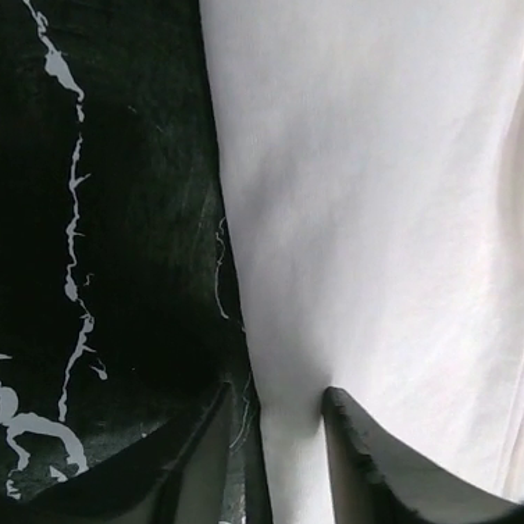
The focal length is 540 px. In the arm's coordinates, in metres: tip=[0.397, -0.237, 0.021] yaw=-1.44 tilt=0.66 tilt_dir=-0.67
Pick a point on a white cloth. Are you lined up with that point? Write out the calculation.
White cloth: at (400, 132)
Spot straight below the gripper: (269, 398)
Error right in the picture ≈ 0.032 m
Error up in the picture ≈ 0.069 m
Picture right, in the arm's axes = (cos(yaw), sin(yaw)) = (cos(-1.44), sin(-1.44)) = (0.130, -0.991)
Picture up, in the arm's axes = (-sin(yaw), cos(yaw)) = (0.991, 0.130)
Move = error right × picture right + error up × picture up = 0.032 × (0.130, -0.991) + 0.069 × (0.991, 0.130) = (0.073, -0.023) m
Target = tip + move = (0.397, -0.237) + (0.073, -0.023) = (0.470, -0.260) m
Length of the move = √(0.073² + (-0.023)²) = 0.077 m
Lined up (within 0.02 m)? 0.077 ≥ 0.02, so no
